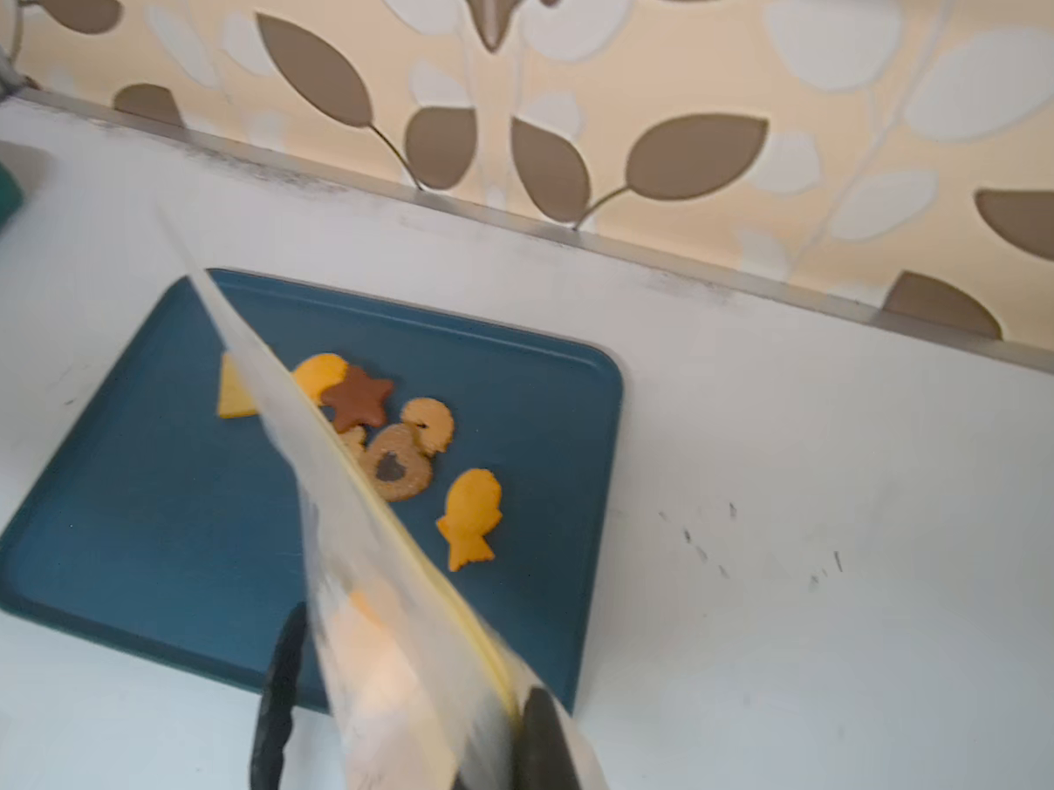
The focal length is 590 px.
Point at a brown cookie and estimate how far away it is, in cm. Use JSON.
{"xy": [396, 464], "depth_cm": 40.7}
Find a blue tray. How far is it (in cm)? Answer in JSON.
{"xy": [146, 551], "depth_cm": 38.9}
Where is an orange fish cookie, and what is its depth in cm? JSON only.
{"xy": [471, 519], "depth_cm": 38.9}
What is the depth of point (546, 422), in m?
0.436
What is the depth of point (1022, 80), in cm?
35.3
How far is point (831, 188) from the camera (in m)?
0.441
